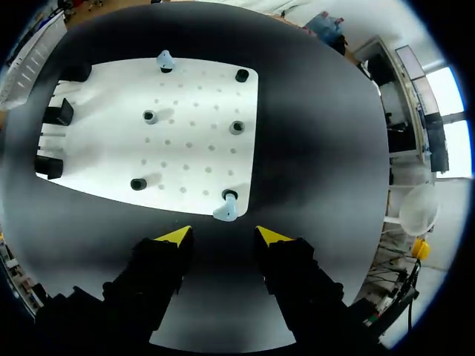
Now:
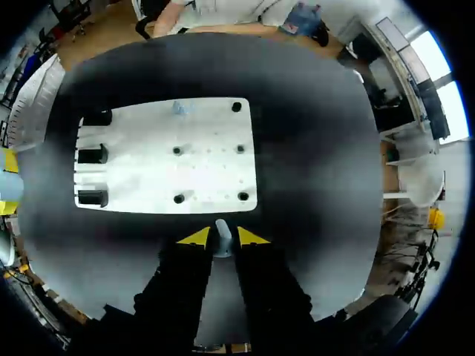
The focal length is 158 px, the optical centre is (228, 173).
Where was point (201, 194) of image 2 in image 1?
[171, 183]
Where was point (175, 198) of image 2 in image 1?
[133, 182]
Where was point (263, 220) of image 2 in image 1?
[248, 231]
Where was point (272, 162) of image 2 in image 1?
[275, 156]
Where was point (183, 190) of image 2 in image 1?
[147, 173]
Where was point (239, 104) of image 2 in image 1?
[246, 72]
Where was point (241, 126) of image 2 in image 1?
[244, 100]
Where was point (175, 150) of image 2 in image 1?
[147, 115]
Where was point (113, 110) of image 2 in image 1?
[93, 66]
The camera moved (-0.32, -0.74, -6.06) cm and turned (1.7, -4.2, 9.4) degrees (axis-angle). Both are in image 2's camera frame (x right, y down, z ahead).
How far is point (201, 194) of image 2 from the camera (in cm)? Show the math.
Match in image 1: (171, 183)
Lens distortion: small
Corrected for the turn = (171, 183) rotated by (-1.7, 4.2, -9.4) degrees = (186, 195)
Shift in x = 186 - 201 = -15 px
Pixels from centre = 186 - 228 = -42 px
Depth = (focal length · move right - pixels from centre · move ahead) / shift = (158 · (-0.32) - (-42) · (-6.06)) / (-15) = (-50.56 - 254.52) / (-15) = -305.08 / (-15) = 20.3 cm
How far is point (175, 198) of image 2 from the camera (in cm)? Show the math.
Match in image 1: (133, 182)
Lens distortion: too large to triangulate
Depth ≈ 18.2 cm
